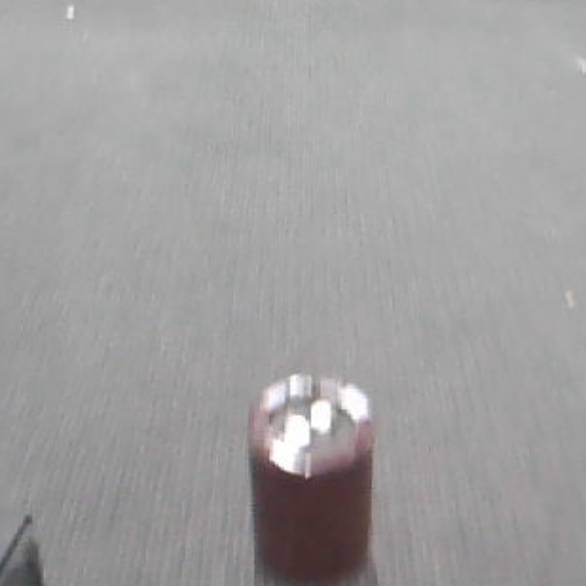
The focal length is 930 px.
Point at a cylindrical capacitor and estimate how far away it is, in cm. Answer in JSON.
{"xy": [311, 478], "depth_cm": 21.1}
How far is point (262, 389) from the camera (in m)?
0.291
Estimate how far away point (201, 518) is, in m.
0.247
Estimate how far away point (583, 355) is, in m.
0.318
